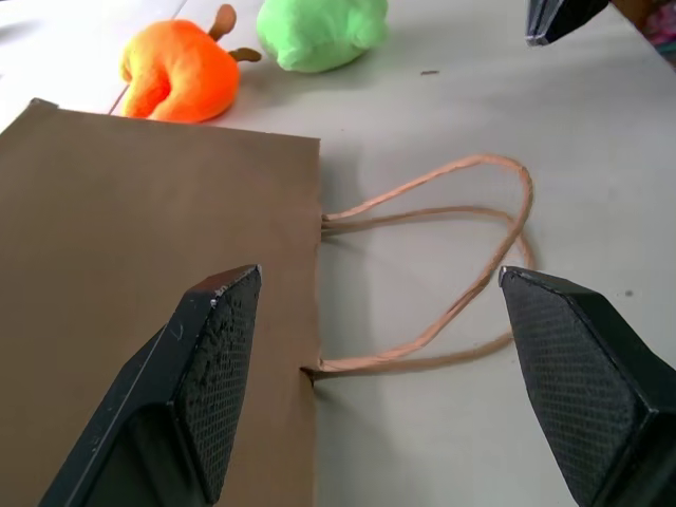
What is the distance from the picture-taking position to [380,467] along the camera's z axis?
5.61 inches

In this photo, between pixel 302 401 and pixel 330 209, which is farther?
pixel 330 209

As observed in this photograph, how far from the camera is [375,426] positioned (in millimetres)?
152

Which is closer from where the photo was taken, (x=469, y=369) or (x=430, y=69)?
(x=469, y=369)

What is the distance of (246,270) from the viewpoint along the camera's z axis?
9.7 cm

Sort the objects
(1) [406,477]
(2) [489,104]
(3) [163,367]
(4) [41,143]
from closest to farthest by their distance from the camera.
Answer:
(3) [163,367] < (1) [406,477] < (4) [41,143] < (2) [489,104]

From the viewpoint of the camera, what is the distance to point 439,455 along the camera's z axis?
142mm

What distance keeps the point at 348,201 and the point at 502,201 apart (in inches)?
3.13

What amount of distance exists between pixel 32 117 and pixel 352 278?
18.8cm

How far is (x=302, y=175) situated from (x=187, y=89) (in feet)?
0.380

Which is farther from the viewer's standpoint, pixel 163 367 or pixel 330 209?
pixel 330 209

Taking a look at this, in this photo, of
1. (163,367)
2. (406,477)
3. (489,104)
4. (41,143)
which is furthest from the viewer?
(489,104)

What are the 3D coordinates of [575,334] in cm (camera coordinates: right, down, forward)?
(4.1, 1.4, 7.1)

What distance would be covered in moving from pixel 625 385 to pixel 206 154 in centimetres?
21.3

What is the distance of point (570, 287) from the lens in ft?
0.263

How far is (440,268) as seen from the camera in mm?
190

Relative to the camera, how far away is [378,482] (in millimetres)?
140

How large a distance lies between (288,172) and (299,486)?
153mm

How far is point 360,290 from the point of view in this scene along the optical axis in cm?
19.0

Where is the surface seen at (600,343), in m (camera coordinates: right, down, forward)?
(0.042, 0.015, 0.066)

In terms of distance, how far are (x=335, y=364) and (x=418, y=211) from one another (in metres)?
0.092

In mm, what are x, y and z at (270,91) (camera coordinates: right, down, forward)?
(-53, -127, 322)

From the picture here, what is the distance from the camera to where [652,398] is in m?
0.057
